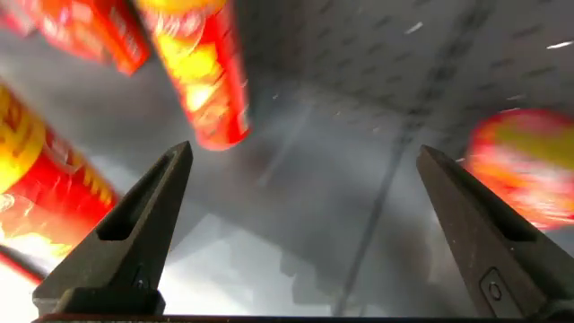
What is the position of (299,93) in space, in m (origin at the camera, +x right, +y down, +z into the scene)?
(0.014, -0.082, 0.345)

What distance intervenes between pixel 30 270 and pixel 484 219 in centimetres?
39.0

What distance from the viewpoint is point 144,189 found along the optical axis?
0.10 m

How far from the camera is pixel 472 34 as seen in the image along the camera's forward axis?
22.3 cm

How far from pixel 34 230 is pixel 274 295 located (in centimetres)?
19.4

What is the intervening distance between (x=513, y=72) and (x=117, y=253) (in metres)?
0.30

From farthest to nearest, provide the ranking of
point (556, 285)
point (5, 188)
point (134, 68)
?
1. point (134, 68)
2. point (5, 188)
3. point (556, 285)

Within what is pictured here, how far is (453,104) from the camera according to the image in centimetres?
28.2

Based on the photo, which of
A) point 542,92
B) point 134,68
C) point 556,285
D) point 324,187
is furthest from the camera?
point 134,68

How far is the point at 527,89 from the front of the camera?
0.24 m

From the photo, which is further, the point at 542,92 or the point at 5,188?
the point at 542,92

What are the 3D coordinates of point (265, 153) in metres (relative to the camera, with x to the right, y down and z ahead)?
(-0.026, -0.011, 0.354)

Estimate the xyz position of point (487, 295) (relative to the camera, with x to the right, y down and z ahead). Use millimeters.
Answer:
(56, 37, 81)

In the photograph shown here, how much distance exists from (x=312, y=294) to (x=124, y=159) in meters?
0.28

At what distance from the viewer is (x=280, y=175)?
338mm

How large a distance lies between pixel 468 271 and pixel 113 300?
9.7 centimetres

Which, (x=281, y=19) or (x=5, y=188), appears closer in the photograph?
(x=5, y=188)

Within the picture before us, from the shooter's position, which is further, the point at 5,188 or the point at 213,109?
the point at 213,109

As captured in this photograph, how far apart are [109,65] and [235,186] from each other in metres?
0.31

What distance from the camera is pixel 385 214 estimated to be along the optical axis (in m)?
0.31

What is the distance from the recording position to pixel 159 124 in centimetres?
39.4

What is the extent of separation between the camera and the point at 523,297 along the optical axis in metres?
0.07

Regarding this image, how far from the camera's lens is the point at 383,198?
316 mm
